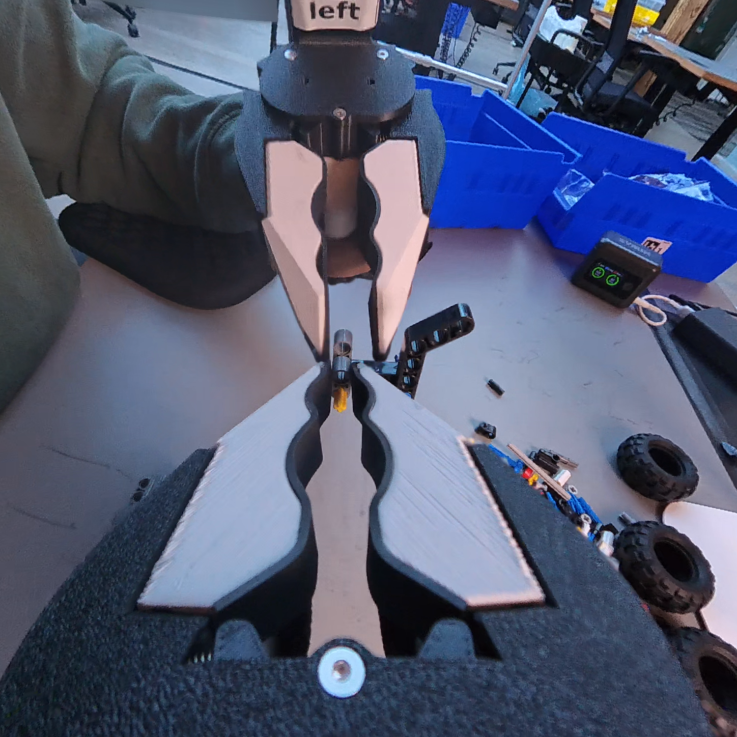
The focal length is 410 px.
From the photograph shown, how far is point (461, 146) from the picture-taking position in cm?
45.7

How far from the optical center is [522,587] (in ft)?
0.210

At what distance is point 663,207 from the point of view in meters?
0.554

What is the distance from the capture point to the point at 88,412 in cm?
24.5

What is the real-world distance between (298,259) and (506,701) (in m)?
0.155

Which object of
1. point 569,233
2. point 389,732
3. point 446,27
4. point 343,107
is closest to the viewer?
point 389,732

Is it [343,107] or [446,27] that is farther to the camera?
[446,27]

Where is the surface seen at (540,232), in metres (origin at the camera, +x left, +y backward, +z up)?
(-0.243, -0.626, 0.187)

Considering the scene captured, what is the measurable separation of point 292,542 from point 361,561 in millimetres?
179

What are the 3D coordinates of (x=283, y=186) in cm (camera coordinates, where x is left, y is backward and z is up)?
(3.7, -18.3, 7.6)

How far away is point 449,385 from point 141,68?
0.355 m

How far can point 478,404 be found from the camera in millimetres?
346

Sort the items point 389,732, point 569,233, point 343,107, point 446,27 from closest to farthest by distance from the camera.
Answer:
point 389,732 < point 343,107 < point 569,233 < point 446,27

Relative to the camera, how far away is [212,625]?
57mm

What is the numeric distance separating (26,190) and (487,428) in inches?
13.90

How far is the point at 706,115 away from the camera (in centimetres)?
522.9

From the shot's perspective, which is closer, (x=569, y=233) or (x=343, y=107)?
(x=343, y=107)

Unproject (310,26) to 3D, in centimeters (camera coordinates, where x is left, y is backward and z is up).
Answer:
(2.8, -20.6, 15.5)

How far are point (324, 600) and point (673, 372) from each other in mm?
448

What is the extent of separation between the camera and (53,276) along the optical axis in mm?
283

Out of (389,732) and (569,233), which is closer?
(389,732)

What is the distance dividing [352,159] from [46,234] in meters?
0.221

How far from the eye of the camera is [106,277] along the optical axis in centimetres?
33.0
